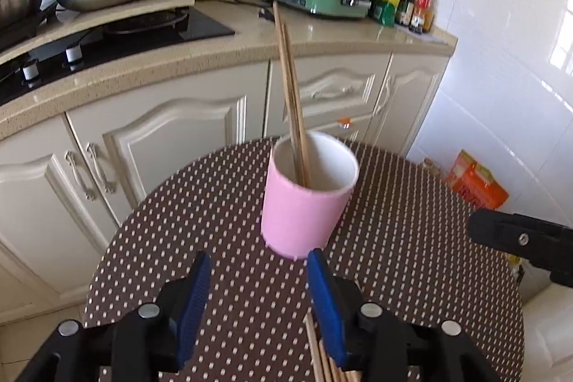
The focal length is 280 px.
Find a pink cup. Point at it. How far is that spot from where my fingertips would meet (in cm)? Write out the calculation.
Where the fingertips would meet: at (256, 259), depth ≈ 13.1 cm
Pink cup: at (301, 218), depth ≈ 23.9 cm
Ahead = object depth - fingertip depth = 23.9 - 13.1 = 10.8 cm
Right of the fingertips ≈ 3.8 cm
Down from the fingertips ≈ -0.7 cm
Straight-line distance = √(ahead² + right² + down²) = √(10.8² + 3.8² + (-0.7)²) = 11.5 cm
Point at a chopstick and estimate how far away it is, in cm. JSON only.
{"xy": [299, 141], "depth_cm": 25.6}
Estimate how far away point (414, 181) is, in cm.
38.3
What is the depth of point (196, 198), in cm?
34.1
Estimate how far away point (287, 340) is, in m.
0.233
